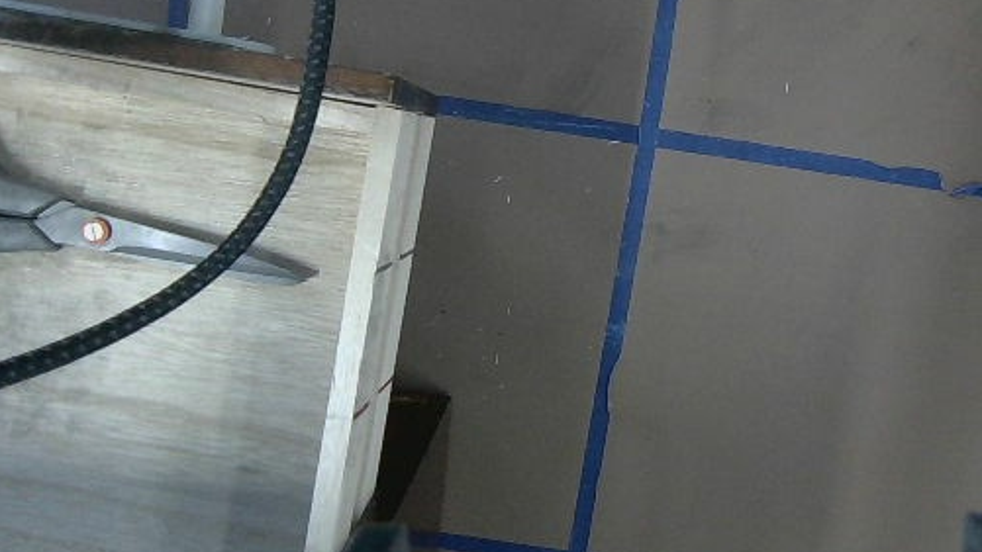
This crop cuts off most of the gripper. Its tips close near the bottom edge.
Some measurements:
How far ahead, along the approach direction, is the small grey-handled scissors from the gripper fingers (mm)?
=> around 191 millimeters
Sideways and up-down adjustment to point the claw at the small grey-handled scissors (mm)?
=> left: 239 millimeters, up: 35 millimeters
